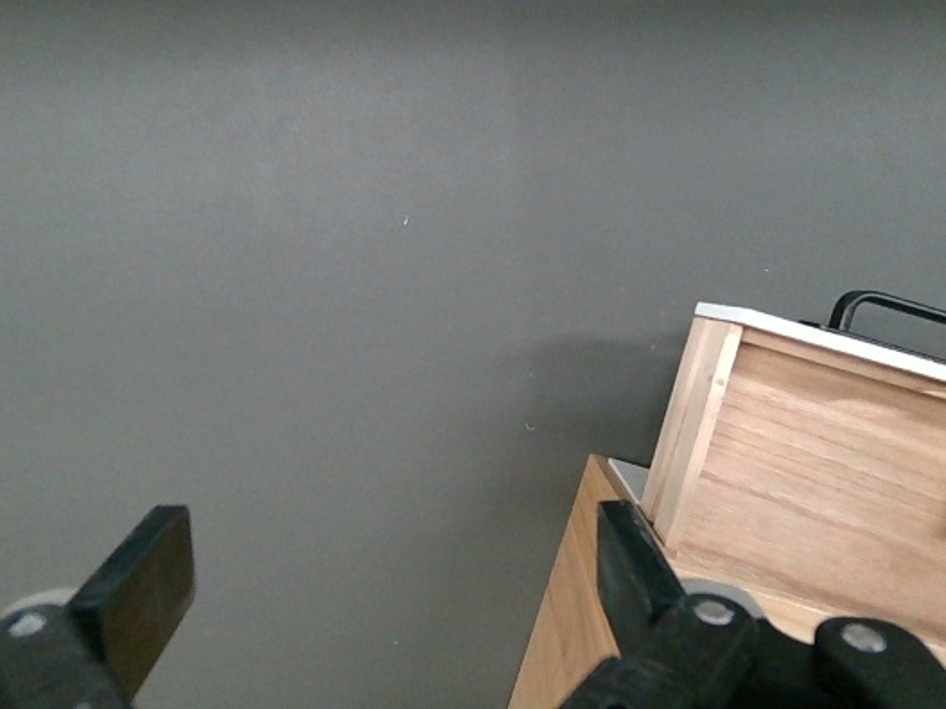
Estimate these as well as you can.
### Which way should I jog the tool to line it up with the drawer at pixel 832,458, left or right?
right

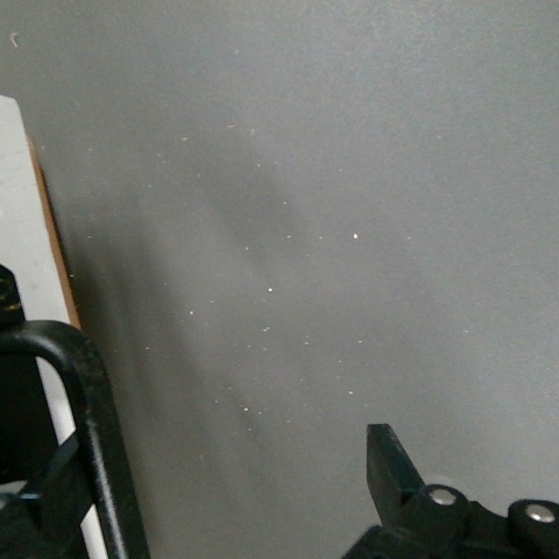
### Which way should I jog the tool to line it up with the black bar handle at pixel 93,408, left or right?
left

